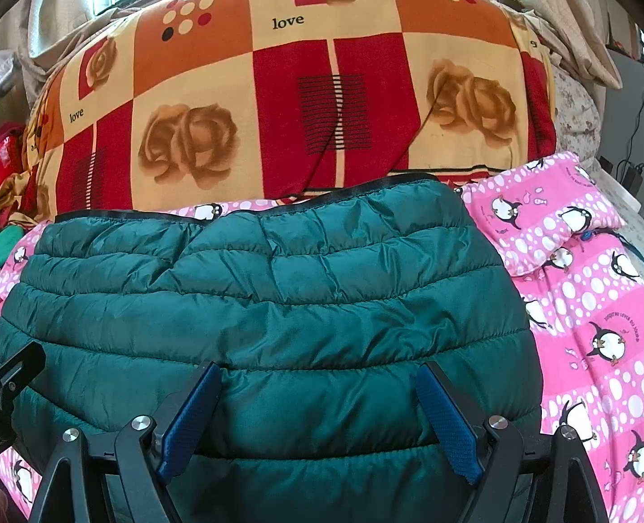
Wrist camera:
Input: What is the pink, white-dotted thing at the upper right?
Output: It looks like a pillow with a penguin print.
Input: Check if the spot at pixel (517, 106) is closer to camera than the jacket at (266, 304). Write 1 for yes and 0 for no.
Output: 0
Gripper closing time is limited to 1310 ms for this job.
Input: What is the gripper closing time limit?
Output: The gripper closing time limit is 1310 ms.
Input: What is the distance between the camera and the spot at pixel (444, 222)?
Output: 18.2 cm
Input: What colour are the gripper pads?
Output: Blue
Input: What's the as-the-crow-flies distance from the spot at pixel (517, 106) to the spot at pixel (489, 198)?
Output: 22.0 cm
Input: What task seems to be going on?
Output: Two grippers seem to be folding or arranging a padded garment on a bed.
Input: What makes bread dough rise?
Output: Yeast
